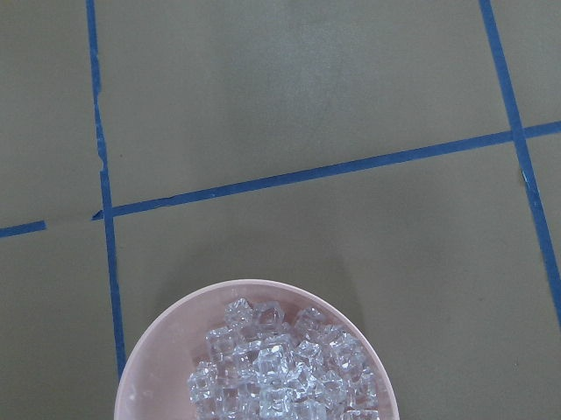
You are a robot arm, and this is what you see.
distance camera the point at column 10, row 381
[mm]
417 millimetres
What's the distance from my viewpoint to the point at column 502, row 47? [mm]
382 millimetres
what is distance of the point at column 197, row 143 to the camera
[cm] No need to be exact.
42 centimetres
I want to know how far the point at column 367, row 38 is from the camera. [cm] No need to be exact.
40 centimetres
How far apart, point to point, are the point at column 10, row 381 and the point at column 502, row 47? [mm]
592 millimetres
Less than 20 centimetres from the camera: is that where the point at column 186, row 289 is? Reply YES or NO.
NO
